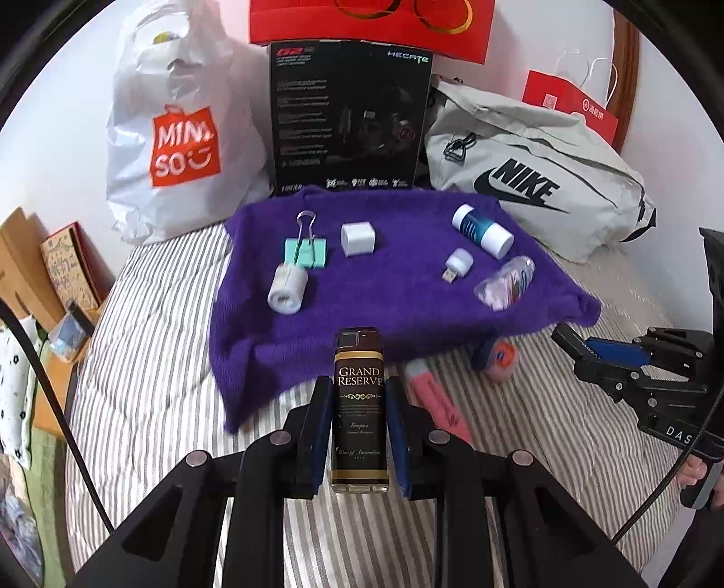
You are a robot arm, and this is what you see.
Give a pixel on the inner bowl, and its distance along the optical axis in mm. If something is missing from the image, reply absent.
absent
At which pixel can you see the purple cloth, and how far away, in mm? If something is missing from the image, reply absent.
<407, 289>, 256 millimetres
Is point <421, 173> set back farther from the camera than point <241, 463>? Write 1 for yes and 0 for no.
1
Tell me how far it is between the small dark bottle at <360, 402> and point <518, 234>. Use mm. If something is missing from the image, reply absent.
~303 millimetres.
